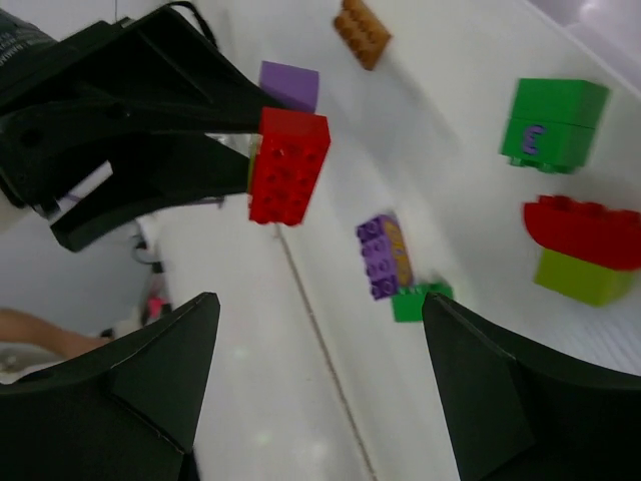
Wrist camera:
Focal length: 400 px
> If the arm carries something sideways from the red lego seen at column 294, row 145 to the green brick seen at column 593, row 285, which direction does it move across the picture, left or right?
right
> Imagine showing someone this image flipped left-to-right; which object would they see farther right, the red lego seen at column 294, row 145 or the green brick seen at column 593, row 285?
the red lego
